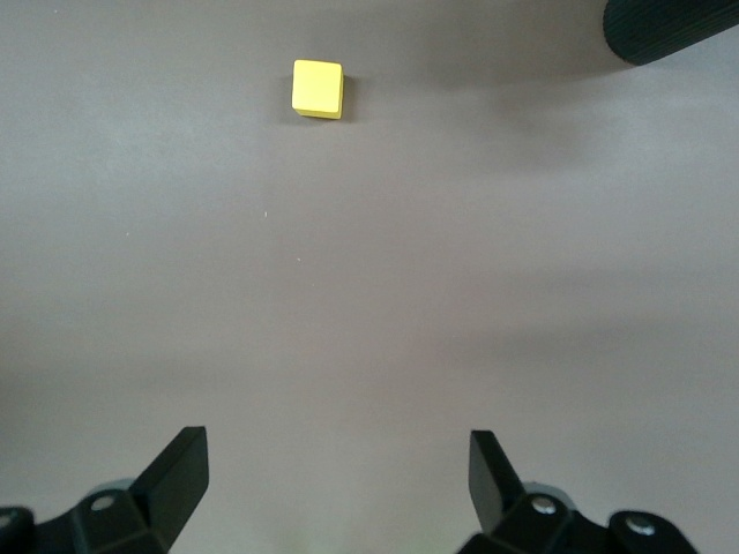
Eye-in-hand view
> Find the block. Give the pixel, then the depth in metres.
<318, 88>, 0.472 m
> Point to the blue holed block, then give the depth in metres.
Can't see any blue holed block
